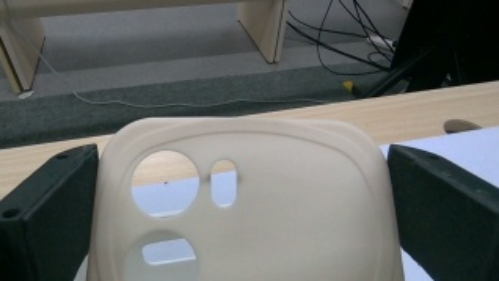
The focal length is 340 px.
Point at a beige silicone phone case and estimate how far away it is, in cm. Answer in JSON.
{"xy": [292, 264], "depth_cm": 8.8}
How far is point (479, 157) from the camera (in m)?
0.340
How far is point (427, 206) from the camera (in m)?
0.079
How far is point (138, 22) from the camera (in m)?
2.125
